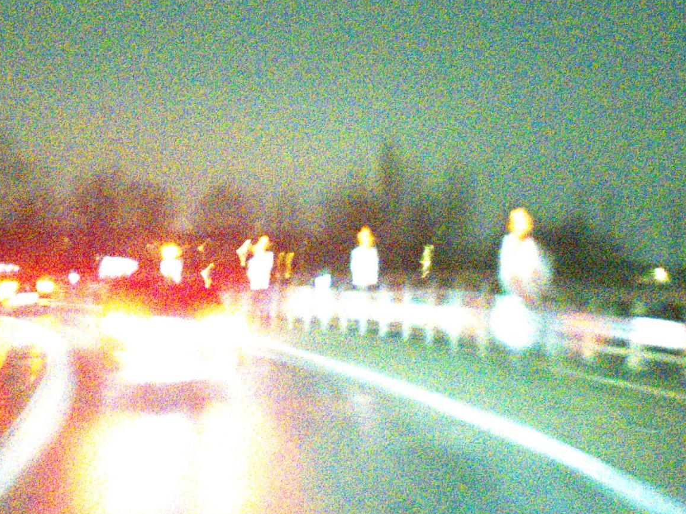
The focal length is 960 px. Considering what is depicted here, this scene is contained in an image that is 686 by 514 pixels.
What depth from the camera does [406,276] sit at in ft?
83.3

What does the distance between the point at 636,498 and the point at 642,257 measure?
21.9 metres

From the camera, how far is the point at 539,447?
348 inches

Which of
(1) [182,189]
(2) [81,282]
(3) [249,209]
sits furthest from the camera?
(2) [81,282]

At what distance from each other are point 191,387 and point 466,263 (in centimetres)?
867

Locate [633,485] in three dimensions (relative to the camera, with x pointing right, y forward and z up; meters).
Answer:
(2.20, 7.33, -1.65)

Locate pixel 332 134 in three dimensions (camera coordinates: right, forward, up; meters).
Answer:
(-0.27, 25.09, 3.04)

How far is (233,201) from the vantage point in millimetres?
32566

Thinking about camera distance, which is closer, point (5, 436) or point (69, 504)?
point (69, 504)

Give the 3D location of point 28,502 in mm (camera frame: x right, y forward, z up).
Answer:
(-2270, 6885, -1689)

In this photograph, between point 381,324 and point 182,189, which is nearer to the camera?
point 381,324

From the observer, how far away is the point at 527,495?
7064mm

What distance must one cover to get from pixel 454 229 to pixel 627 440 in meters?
9.10

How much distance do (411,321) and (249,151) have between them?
12563mm

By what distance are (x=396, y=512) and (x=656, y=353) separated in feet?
24.1

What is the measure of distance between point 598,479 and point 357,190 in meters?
18.1

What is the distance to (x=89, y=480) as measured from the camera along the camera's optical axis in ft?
25.1

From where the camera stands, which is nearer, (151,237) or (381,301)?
(381,301)

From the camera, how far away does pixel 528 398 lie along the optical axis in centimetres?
1252

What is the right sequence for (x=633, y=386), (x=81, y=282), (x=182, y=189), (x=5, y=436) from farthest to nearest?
1. (x=81, y=282)
2. (x=182, y=189)
3. (x=633, y=386)
4. (x=5, y=436)

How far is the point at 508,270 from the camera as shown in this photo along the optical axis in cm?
1794

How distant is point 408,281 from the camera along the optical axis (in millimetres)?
25379

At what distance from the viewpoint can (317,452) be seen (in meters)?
8.78
